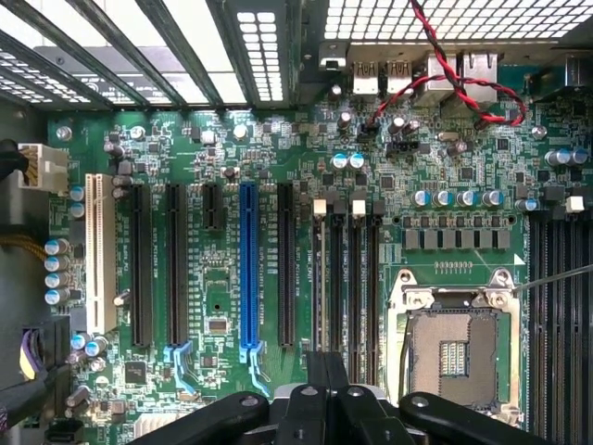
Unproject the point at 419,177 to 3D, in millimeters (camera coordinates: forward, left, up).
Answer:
(207, -70, 28)

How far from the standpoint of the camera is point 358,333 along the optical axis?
8.14 inches

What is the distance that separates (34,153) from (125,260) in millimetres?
71

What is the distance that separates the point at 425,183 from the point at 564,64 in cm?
8.8

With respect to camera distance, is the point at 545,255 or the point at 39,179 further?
the point at 545,255

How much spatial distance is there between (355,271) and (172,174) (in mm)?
117

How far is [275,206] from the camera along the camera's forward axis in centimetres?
20.7

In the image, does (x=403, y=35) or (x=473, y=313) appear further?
(x=473, y=313)

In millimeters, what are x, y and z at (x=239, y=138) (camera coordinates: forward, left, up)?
(206, 32, 50)

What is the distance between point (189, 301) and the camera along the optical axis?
208mm

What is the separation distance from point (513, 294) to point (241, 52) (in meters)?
0.19

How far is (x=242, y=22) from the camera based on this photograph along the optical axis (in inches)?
4.62

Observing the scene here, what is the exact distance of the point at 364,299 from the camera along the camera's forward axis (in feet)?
0.68

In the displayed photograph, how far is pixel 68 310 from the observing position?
0.21m

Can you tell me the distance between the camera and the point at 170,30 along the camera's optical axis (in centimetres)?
12.3

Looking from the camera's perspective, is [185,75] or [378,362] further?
[378,362]

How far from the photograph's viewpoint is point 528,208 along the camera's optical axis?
19.9 centimetres

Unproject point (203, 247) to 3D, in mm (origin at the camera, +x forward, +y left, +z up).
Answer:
(208, 53, -12)

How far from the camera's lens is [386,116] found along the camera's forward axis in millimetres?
206

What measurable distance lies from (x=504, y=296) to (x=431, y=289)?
0.136 ft

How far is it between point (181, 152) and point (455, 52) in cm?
15.3
